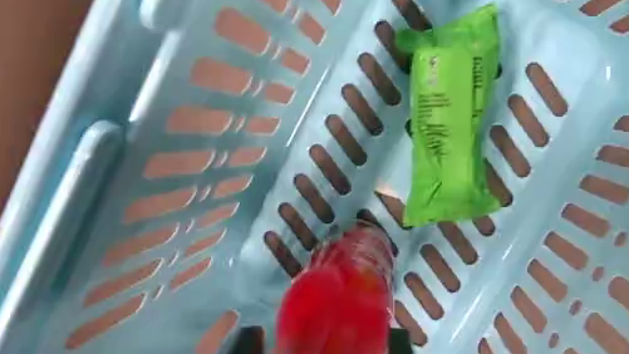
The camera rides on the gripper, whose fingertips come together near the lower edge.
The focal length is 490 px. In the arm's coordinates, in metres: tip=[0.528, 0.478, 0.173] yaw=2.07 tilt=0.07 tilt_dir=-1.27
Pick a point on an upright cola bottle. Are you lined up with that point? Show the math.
Upright cola bottle: at (327, 320)
Going straight down, the gripper lands at: (326, 349)
Gap right in the picture ≈ -0.001 m
Gap up in the picture ≈ 0.005 m
Picture right, in the arm's axes = (cos(yaw), sin(yaw)) = (cos(2.07), sin(2.07)) = (-0.479, 0.878)
Picture up, in the arm's axes = (-sin(yaw), cos(yaw)) = (-0.878, -0.479)
Move = gap right × picture right + gap up × picture up = -0.001 × (-0.479, 0.878) + 0.005 × (-0.878, -0.479) = (-0.004, -0.003) m
Target = tip + move = (0.528, 0.478) + (-0.004, -0.003) = (0.524, 0.475) m
Distance to move = √((-0.004)² + (-0.003)²) = 0.005 m
Lined up (within 0.02 m)? 0.005 < 0.02, so yes
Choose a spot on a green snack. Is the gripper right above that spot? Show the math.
Green snack: at (450, 133)
Going straight down, the gripper lands at: (326, 349)
Gap right in the picture ≈ 0.053 m
Gap up in the picture ≈ 0.067 m
Picture right, in the arm's axes = (cos(yaw), sin(yaw)) = (cos(2.07), sin(2.07)) = (-0.479, 0.878)
Picture up, in the arm's axes = (-sin(yaw), cos(yaw)) = (-0.878, -0.479)
Move = gap right × picture right + gap up × picture up = 0.053 × (-0.479, 0.878) + 0.067 × (-0.878, -0.479) = (-0.084, 0.014) m
Target = tip + move = (0.528, 0.478) + (-0.084, 0.014) = (0.444, 0.492) m
Distance to move = √((-0.084)² + 0.014²) = 0.085 m
Lined up (within 0.02 m)? 0.085 ≥ 0.02, so no
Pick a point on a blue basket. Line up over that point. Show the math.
Blue basket: at (83, 203)
Going straight down, the gripper lands at: (326, 349)
Gap right in the picture ≈ -0.076 m
Gap up in the picture ≈ 0.047 m
Picture right, in the arm's axes = (cos(yaw), sin(yaw)) = (cos(2.07), sin(2.07)) = (-0.479, 0.878)
Picture up, in the arm's axes = (-sin(yaw), cos(yaw)) = (-0.878, -0.479)
Move = gap right × picture right + gap up × picture up = -0.076 × (-0.479, 0.878) + 0.047 × (-0.878, -0.479) = (-0.005, -0.089) m
Target = tip + move = (0.528, 0.478) + (-0.005, -0.089) = (0.523, 0.389) m
Distance to move = √((-0.005)² + (-0.089)²) = 0.089 m
Lined up to begin with (within 0.02 m)? 0.089 ≥ 0.02, so no
